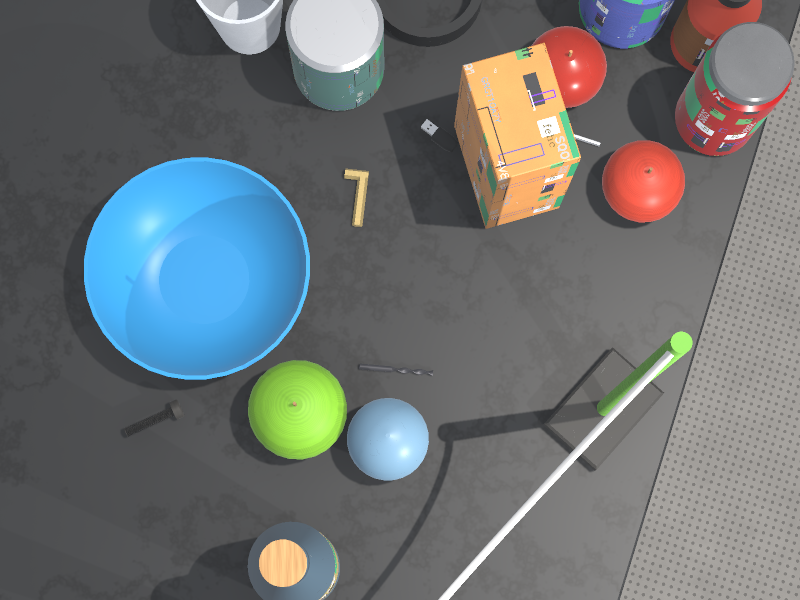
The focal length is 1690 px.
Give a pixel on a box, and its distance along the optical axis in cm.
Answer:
(515, 135), 119.7 cm

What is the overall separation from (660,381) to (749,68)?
0.26 metres

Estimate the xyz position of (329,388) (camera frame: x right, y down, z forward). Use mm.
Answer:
(-53, 67, 1270)

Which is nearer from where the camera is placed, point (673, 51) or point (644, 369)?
point (644, 369)

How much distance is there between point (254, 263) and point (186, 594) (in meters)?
0.26

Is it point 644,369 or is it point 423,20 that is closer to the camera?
point 644,369

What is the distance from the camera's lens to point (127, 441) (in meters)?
1.32

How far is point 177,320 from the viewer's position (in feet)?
4.37

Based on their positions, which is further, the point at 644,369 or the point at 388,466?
the point at 388,466

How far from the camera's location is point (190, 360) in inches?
51.45

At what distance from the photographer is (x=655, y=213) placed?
51.61 inches

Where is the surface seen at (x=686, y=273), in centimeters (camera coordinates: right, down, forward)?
(22.9, -2.1, 134.6)

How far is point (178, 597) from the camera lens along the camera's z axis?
130.1cm

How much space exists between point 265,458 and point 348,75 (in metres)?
0.30

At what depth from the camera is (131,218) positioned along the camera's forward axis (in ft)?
4.34

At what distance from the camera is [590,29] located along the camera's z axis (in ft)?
4.48

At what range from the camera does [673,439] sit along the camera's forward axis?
2275 millimetres

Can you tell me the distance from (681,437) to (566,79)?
1.05 metres
